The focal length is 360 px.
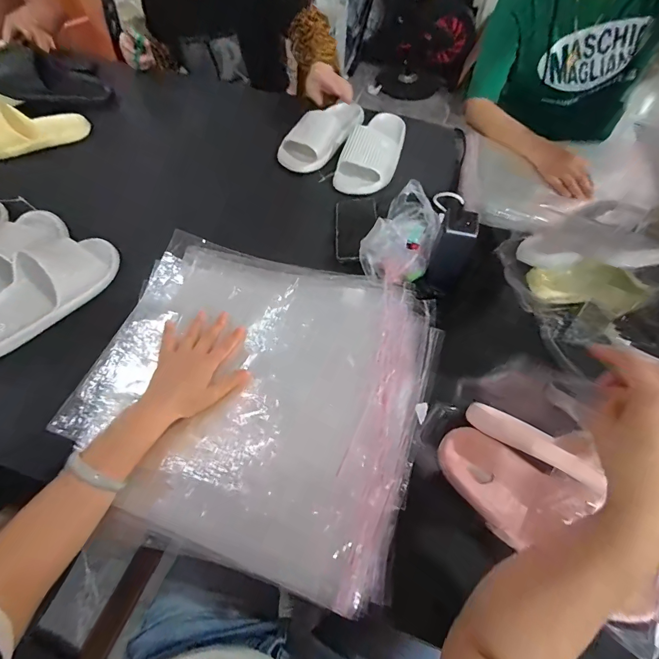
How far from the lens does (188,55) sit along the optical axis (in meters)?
1.064

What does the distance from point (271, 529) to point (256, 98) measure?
1257 millimetres

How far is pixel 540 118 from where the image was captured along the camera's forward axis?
36.24 inches

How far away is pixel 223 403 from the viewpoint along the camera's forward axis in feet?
1.606

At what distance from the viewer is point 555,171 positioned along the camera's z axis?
75.4 cm

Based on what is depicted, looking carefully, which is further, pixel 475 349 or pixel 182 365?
pixel 475 349

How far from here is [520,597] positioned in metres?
0.306

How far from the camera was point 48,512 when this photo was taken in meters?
0.389

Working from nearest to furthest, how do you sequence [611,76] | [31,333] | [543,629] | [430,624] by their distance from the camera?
[543,629] < [430,624] < [31,333] < [611,76]

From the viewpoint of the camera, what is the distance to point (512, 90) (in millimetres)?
913

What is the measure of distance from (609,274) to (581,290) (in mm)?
43

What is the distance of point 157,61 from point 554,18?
3.370 feet

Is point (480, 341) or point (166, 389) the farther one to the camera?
point (480, 341)

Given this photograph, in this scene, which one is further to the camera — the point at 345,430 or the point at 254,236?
the point at 254,236

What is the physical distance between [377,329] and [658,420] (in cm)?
31.6

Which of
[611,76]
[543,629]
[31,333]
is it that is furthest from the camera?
[611,76]

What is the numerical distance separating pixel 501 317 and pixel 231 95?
1.102m

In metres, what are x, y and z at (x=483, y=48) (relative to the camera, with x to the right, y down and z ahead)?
(0.384, -0.702, 0.895)

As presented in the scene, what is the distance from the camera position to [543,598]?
0.295 metres

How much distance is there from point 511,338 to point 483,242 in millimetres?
218

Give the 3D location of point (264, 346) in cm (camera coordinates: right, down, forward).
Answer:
(-9.6, 2.5, 52.5)

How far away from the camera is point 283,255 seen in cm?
85.0

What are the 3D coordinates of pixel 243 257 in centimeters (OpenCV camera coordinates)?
(-14.1, -11.7, 58.5)
